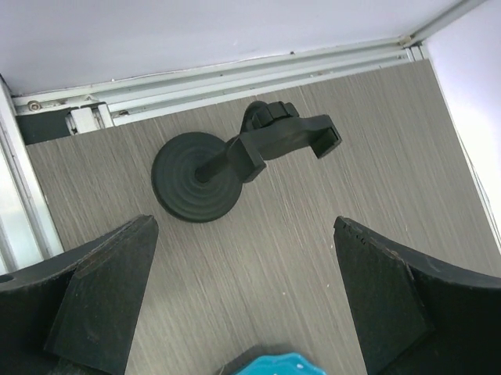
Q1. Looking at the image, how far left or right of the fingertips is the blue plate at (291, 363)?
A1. 53 mm to the right.

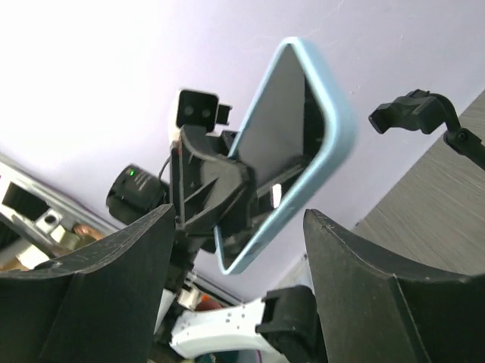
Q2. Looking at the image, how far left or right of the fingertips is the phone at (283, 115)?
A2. 22 mm to the right.

